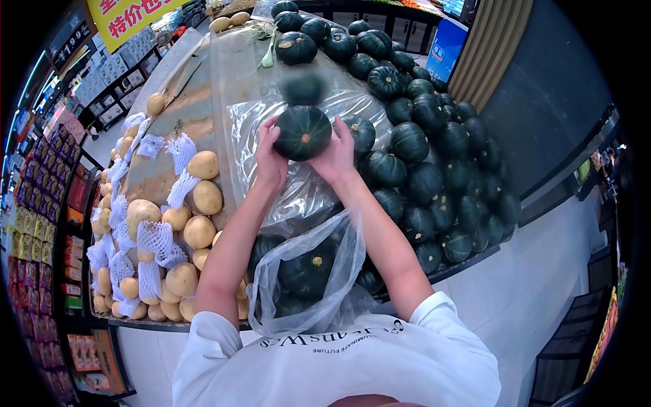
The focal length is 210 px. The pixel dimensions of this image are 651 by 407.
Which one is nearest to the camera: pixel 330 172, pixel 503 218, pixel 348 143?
pixel 348 143

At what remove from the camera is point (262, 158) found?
30.8 cm

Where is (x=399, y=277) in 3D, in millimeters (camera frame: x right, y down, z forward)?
(142, 106, 321)

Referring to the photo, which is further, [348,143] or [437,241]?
[437,241]

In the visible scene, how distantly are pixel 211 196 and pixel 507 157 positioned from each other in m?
0.87

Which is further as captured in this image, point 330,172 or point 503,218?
point 503,218

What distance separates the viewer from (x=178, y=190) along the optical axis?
0.37 m

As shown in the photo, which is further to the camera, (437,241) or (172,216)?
(437,241)

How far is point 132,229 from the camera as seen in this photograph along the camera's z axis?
1.098 ft

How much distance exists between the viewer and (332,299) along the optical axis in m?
0.29

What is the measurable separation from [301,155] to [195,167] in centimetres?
23.1

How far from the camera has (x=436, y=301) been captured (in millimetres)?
243

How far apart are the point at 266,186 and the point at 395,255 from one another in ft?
0.80

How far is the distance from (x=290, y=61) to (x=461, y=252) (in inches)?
24.86

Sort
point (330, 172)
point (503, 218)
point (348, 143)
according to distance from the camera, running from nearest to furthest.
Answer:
point (348, 143)
point (330, 172)
point (503, 218)

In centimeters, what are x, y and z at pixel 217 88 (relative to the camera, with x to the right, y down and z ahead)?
(-24.1, -31.4, 40.8)

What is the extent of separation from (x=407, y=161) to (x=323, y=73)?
290 millimetres

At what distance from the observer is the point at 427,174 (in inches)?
14.99

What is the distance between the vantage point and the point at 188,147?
1.341 feet

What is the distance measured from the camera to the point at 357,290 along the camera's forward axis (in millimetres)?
387

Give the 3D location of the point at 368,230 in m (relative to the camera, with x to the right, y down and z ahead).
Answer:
(0.091, 0.027, 0.347)

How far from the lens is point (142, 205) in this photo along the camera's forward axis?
352 millimetres

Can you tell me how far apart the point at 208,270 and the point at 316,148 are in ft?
0.91
